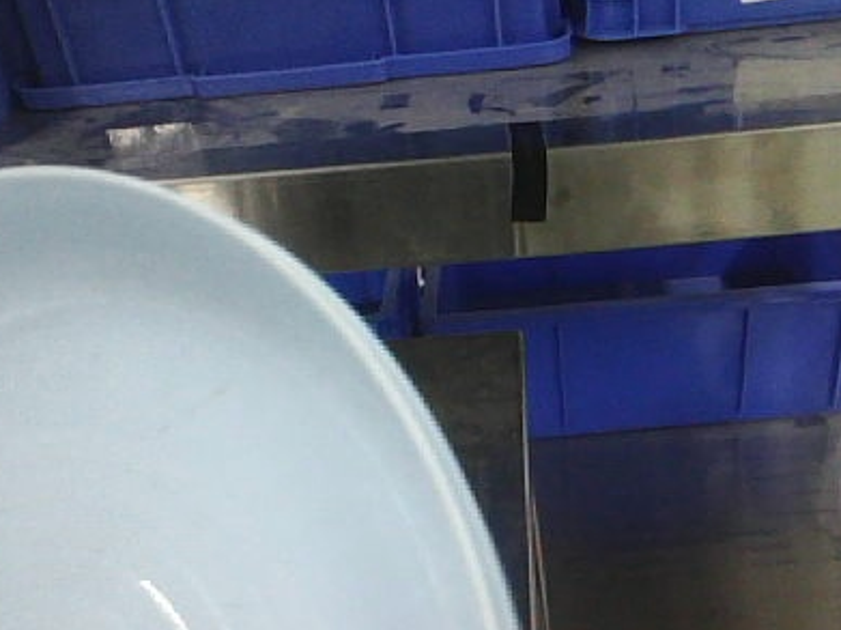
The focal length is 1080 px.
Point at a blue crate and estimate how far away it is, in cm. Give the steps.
Pixel: (115, 41)
Edge pixels: (31, 43), (568, 43)
Span in pixels = 568 − 31 = 537 px
Real span ≈ 33.1 cm
Distance = focal length × real span / span in pixels = 1080 × 33.1 / 537 = 66.6 cm
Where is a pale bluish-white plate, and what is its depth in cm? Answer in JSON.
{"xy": [153, 510], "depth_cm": 16.7}
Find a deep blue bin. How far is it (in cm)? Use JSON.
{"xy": [663, 16], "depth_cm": 66.6}
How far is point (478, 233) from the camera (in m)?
0.56
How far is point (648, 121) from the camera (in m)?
0.56
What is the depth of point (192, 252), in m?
0.15
